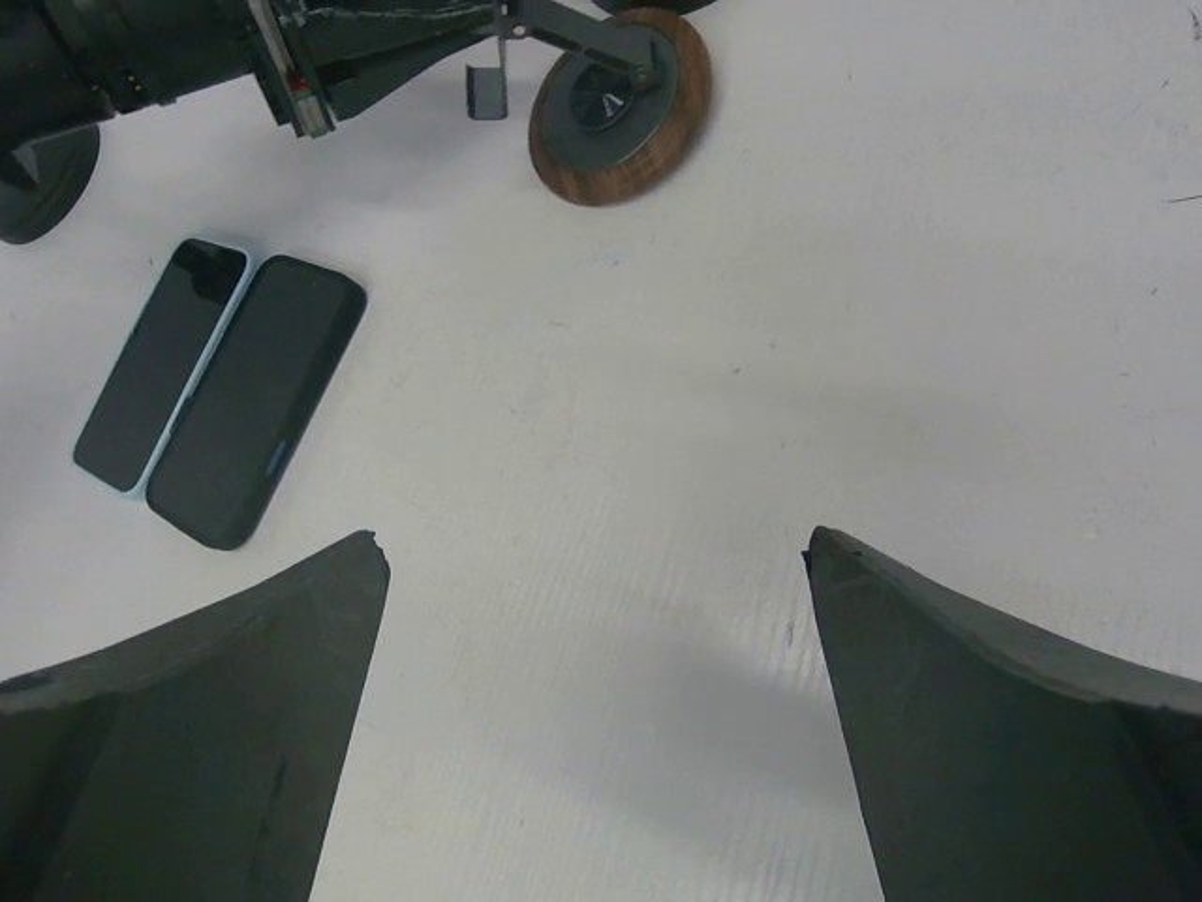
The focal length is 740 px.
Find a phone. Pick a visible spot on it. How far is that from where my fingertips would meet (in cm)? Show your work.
Where the fingertips would meet: pixel (596, 547), depth ~ 14.9 cm
Phone: pixel (248, 412), depth ~ 36.8 cm
Ahead = object depth - fingertip depth = 36.8 - 14.9 = 21.9 cm
Right of the fingertips ~ -17.7 cm
Down from the fingertips ~ -4.2 cm
Total distance = sqrt(ahead**2 + right**2 + down**2) = sqrt(21.9**2 + (-17.7)**2 + (-4.2)**2) = 28.5 cm
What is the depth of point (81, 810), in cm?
6.4
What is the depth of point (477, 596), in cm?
30.0
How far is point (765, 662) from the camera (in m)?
0.251
